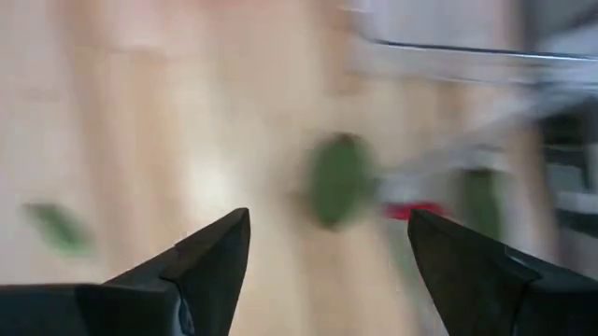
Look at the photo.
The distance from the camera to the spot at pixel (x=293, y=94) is 264 millimeters.
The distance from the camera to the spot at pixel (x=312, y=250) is 270 millimeters.
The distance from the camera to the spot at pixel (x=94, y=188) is 257 millimeters.
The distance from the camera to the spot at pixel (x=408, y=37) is 268 millimeters.
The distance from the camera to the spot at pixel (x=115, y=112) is 257 millimeters.
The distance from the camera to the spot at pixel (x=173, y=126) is 260 millimeters.
